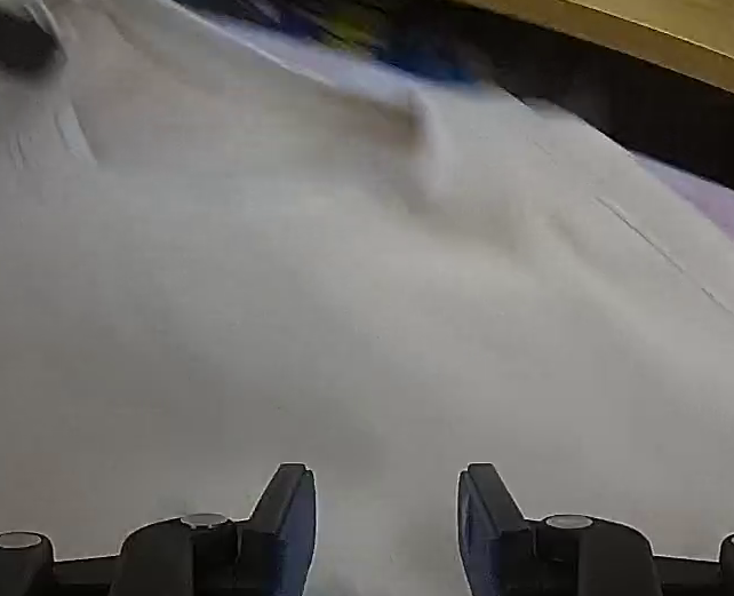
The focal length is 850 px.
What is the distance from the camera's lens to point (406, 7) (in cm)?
32.6

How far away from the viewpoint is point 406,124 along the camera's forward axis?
0.907ft

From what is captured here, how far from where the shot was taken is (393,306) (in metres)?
0.23

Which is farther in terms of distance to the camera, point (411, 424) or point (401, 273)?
point (401, 273)

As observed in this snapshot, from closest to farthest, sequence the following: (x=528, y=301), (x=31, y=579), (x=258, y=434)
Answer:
(x=31, y=579), (x=258, y=434), (x=528, y=301)

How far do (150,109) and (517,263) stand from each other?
5.37 inches

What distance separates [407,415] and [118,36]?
0.631 feet

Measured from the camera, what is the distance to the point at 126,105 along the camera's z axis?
0.934 feet

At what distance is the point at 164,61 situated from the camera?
11.82 inches

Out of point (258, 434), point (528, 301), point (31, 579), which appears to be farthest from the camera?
point (528, 301)

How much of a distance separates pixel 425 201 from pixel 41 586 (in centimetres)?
19.2

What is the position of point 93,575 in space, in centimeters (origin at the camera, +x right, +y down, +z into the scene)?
(-3.0, 3.0, 8.6)

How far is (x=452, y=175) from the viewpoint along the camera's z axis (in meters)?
0.26

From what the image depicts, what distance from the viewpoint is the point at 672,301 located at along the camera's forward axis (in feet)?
0.78

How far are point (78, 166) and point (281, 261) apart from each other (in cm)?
8.1

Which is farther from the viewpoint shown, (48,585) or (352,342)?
(352,342)

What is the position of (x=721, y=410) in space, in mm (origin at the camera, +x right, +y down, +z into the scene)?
(95, 30, 215)

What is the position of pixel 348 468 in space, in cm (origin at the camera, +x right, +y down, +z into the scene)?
(-0.5, 4.1, 20.2)

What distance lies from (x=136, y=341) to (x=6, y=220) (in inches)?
2.69

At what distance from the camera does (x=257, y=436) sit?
207 millimetres

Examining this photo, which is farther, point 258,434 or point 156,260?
point 156,260

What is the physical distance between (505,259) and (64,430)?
131 mm

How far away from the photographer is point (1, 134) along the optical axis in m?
0.28
